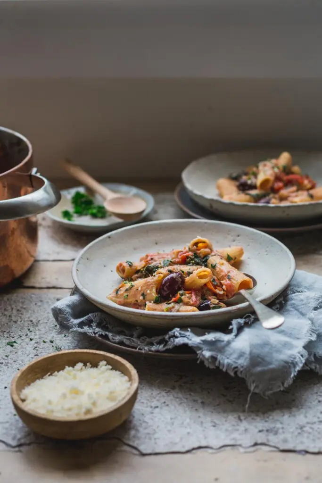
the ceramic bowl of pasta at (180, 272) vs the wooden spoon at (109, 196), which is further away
The wooden spoon.
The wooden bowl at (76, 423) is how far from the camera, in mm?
804 millimetres.
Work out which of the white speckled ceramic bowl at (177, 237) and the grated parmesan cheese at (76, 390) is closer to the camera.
The grated parmesan cheese.
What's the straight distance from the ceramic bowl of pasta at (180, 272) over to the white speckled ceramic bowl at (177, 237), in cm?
15.0 centimetres.
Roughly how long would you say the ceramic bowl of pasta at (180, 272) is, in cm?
24.3 centimetres.
